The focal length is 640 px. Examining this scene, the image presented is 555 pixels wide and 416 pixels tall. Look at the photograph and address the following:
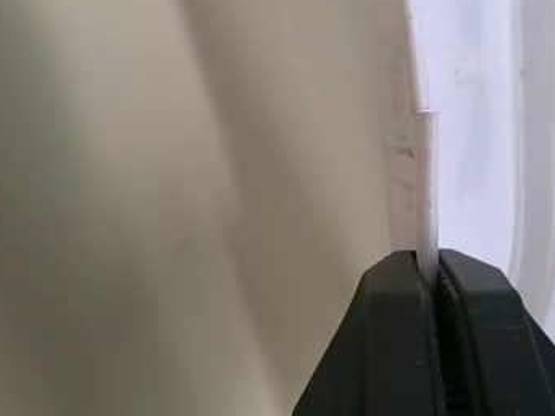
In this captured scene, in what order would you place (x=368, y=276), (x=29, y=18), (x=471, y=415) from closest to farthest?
(x=471, y=415) < (x=368, y=276) < (x=29, y=18)

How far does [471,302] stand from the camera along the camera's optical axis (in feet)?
0.24

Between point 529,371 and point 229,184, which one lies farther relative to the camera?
point 229,184

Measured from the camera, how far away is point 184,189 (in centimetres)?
13.8

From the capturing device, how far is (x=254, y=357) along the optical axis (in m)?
0.14

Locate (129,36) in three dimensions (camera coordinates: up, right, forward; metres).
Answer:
(0.036, -0.031, 0.139)

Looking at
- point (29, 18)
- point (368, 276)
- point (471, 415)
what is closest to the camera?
point (471, 415)

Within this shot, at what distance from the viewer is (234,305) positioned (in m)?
0.14

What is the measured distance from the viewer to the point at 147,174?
5.24 inches

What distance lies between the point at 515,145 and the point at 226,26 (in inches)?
3.05

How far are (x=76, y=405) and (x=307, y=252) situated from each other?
68mm

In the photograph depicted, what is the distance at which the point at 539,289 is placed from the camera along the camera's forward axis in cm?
15.4

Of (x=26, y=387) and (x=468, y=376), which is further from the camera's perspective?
(x=26, y=387)

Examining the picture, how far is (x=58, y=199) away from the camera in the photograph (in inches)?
4.67

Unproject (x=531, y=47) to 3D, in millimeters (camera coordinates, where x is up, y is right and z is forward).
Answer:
(41, 65, 156)

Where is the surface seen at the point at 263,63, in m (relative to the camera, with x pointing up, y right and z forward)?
(0.037, -0.003, 0.166)

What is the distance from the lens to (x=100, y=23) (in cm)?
13.5

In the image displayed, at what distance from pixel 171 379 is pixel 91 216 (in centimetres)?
3.4

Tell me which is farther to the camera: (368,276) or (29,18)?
(29,18)

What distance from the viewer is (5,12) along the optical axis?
0.12m

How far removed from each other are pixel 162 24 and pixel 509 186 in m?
0.09

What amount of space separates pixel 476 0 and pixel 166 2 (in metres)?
0.07
